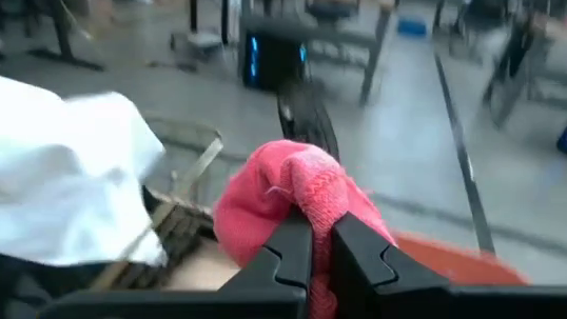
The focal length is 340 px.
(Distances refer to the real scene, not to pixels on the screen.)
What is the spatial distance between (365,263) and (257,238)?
4.9 cm

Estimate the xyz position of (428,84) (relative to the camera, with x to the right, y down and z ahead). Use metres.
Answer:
(1.482, -0.766, 3.463)

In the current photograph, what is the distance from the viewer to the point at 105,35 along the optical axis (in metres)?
3.645

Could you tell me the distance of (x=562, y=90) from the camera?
9.146 feet

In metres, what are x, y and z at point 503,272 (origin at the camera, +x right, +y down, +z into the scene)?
(0.173, 0.089, 0.266)

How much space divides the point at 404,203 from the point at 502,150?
1.194 meters

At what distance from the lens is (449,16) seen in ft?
13.444

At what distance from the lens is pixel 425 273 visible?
2.43 inches

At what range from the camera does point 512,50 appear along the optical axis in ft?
9.425

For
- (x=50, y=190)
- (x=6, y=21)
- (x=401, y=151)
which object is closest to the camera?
(x=50, y=190)

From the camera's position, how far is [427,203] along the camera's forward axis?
1861mm

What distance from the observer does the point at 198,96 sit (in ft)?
8.749

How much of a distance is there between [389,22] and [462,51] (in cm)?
210.0

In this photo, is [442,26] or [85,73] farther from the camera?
[442,26]

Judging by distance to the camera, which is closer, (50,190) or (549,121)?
(50,190)

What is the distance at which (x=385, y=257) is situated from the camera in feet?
0.224

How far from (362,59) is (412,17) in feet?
5.655

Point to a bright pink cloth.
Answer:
(291,194)
